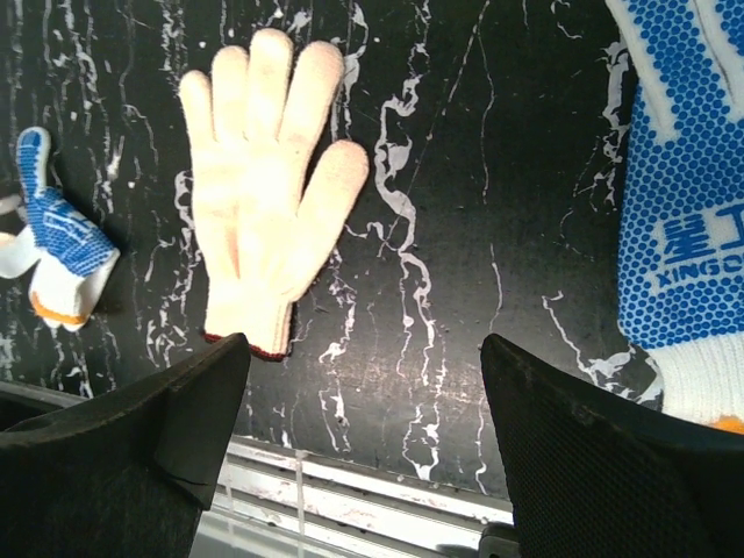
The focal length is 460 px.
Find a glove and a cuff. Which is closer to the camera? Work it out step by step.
Glove: pixel (267, 237), depth ≈ 30.5 cm
Cuff: pixel (703, 369), depth ≈ 20.6 cm
Compare the depths: 20.6 < 30.5
Closer to the camera: cuff
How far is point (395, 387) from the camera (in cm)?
28.7
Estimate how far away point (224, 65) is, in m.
0.307
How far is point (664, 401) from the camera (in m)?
0.221
